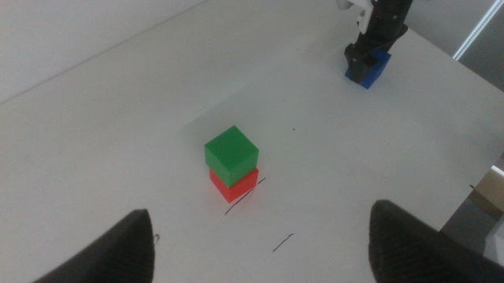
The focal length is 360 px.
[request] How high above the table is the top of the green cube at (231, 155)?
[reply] 12.4 centimetres.
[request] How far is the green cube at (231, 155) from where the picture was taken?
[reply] 42.5 centimetres.
